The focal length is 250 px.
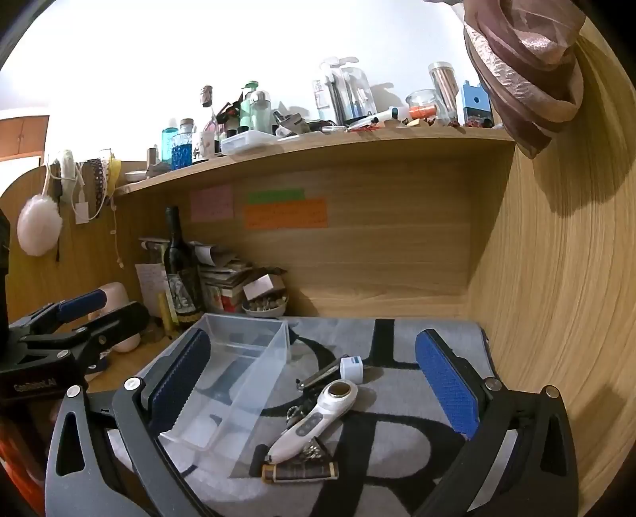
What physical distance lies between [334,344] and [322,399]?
17.0cm

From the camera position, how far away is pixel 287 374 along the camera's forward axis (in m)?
0.37

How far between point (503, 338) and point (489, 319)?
66mm

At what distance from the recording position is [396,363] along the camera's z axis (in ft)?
1.21

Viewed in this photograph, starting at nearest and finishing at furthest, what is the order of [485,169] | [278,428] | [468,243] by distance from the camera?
[278,428] < [485,169] < [468,243]

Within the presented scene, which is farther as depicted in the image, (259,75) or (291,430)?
(259,75)

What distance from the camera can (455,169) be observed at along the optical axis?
42.2cm

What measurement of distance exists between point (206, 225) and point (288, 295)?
29.7cm

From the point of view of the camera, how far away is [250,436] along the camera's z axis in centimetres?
24.8

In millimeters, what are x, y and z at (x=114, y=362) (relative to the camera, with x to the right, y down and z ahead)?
(-435, 216, 378)

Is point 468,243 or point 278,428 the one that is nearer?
point 278,428

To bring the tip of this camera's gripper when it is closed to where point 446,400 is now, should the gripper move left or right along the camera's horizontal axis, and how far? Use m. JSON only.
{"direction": "right", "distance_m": 0.051}

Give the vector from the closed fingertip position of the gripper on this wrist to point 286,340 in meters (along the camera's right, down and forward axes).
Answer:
(-0.044, 0.092, 0.271)

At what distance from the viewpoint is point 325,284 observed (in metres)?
0.58

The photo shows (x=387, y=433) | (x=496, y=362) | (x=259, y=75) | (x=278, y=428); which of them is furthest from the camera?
(x=259, y=75)

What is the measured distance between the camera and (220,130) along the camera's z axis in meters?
0.50

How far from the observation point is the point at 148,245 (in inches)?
20.35

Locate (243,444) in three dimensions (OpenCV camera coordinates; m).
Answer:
(-0.083, 0.220, 0.234)

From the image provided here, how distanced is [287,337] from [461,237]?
411 millimetres

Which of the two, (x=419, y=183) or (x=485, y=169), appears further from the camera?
(x=419, y=183)

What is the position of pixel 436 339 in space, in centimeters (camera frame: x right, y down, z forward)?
(5.3, 3.2, 9.2)

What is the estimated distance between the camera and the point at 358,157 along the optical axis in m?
0.39

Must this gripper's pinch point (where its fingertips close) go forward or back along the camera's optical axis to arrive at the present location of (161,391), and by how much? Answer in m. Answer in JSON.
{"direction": "back", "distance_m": 0.067}

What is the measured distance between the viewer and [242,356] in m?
0.42

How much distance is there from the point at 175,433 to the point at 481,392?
1.147ft

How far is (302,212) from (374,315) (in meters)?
0.29

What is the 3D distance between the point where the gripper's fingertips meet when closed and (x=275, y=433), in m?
0.22
